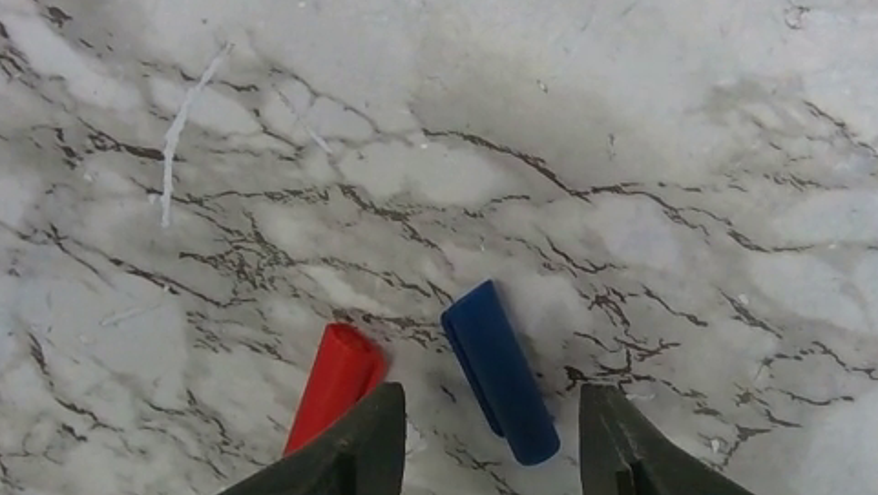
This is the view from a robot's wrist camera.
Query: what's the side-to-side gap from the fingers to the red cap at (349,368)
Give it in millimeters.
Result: Approximately 31 millimeters to the left.
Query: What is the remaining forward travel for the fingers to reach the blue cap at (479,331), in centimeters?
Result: That'd be 1.2 centimeters.
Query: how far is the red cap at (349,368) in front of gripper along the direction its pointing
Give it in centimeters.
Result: 0.9 centimeters from the fingertips.
